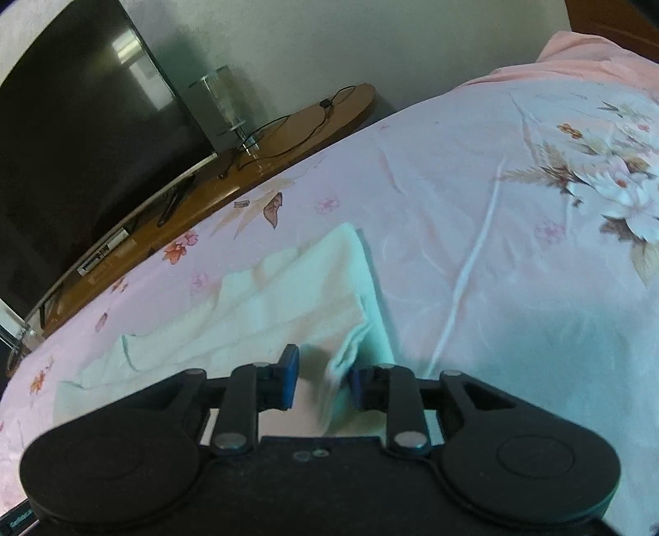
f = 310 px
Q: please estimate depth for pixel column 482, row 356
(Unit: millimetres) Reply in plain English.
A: Pixel column 482, row 356 lies at roughly 143 millimetres from the camera.
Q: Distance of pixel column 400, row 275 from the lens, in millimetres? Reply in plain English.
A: Looking through the camera, pixel column 400, row 275 is about 204 millimetres away.
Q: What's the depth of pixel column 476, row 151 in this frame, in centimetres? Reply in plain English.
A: The distance between the lens and pixel column 476, row 151 is 25.7 centimetres.
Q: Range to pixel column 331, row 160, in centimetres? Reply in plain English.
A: Along the camera's viewing axis, pixel column 331, row 160 is 36.5 centimetres out.
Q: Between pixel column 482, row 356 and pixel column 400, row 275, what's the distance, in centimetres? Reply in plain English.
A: A string stretched from pixel column 482, row 356 to pixel column 400, row 275 would measure 8.2 centimetres.
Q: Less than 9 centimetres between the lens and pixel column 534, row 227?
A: no
